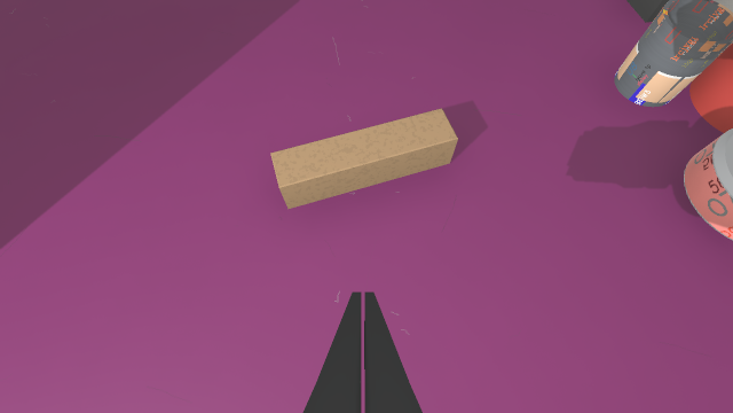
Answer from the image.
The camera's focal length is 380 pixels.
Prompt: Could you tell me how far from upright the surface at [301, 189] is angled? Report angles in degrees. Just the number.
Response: 0

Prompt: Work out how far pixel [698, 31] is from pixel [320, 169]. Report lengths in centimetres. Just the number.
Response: 31

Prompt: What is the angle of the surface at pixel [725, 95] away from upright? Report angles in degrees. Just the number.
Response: 2

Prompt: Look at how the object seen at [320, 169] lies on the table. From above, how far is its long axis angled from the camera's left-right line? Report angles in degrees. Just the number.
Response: 18

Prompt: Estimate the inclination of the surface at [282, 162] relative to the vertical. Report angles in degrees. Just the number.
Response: 90

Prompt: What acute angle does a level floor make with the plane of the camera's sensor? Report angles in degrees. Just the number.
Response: 27

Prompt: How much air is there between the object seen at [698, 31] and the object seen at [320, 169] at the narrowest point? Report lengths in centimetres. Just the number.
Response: 16

